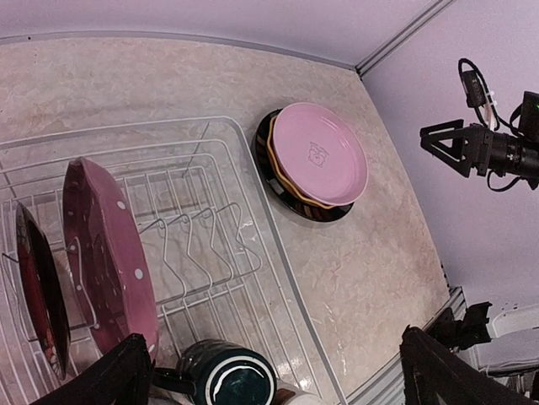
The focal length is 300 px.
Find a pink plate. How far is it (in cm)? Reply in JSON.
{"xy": [321, 155], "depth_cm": 51.9}
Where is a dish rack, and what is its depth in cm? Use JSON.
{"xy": [184, 172], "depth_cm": 41.0}
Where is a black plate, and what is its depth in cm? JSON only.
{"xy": [317, 214], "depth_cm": 47.9}
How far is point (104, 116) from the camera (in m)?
0.371
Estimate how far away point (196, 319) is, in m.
0.346
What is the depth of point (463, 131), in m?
0.338
